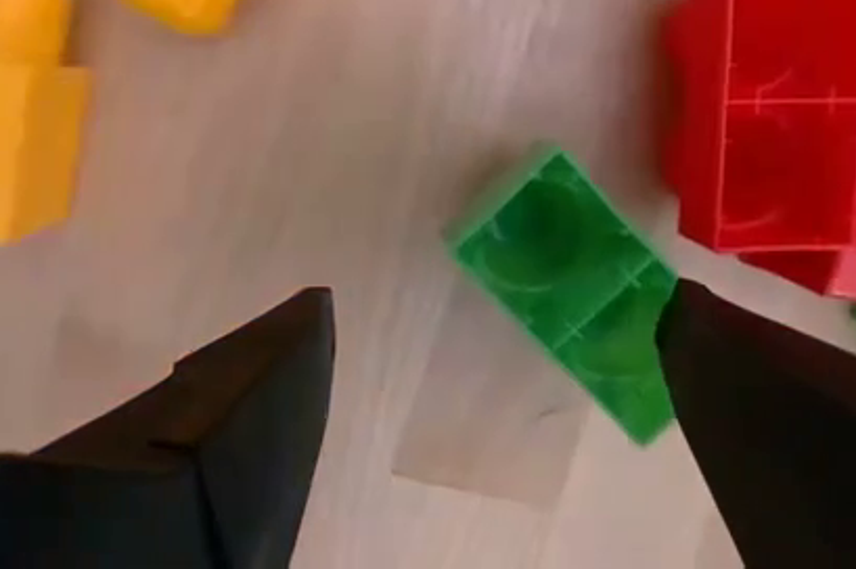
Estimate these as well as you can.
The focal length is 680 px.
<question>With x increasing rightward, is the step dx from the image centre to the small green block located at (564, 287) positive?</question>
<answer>Yes.</answer>
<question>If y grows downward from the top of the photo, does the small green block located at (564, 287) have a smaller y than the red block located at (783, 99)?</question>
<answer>No.</answer>
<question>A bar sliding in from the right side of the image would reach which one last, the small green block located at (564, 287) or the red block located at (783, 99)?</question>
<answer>The small green block.</answer>
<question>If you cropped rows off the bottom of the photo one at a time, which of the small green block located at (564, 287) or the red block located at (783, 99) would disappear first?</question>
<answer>The small green block.</answer>
